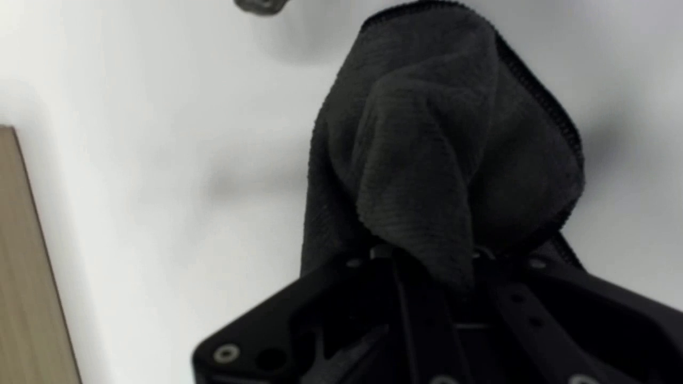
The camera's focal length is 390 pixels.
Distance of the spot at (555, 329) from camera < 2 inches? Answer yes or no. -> No.
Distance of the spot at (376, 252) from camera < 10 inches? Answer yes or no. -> Yes.
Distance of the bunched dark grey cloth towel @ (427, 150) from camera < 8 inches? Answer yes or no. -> Yes.
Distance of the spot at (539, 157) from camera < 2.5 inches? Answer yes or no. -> No.
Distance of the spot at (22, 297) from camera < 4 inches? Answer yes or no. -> No.
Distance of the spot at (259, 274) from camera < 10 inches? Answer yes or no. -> Yes.
